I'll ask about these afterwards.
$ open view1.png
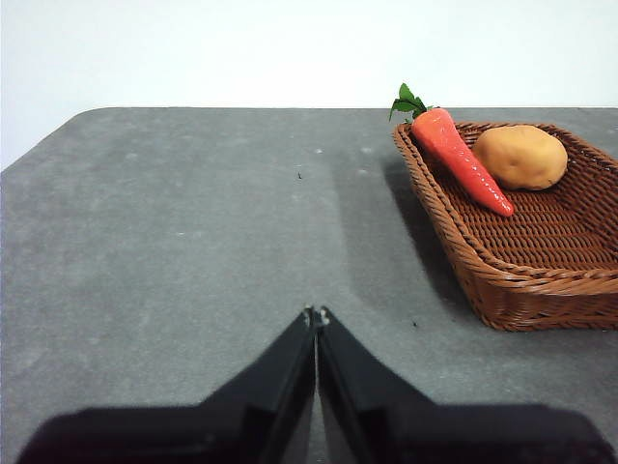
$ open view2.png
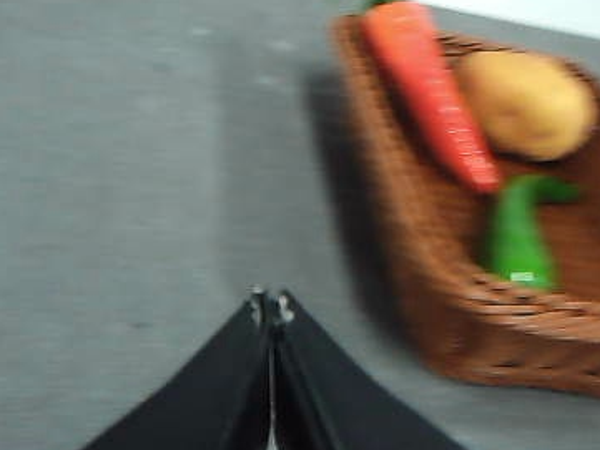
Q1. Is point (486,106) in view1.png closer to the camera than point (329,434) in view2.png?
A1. Nope.

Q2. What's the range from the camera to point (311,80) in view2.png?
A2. 539 millimeters.

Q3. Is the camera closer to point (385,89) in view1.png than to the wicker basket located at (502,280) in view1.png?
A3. Nope.

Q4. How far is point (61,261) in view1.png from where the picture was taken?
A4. 353 millimeters.

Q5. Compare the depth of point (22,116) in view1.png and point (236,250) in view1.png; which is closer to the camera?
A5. Point (236,250) in view1.png.

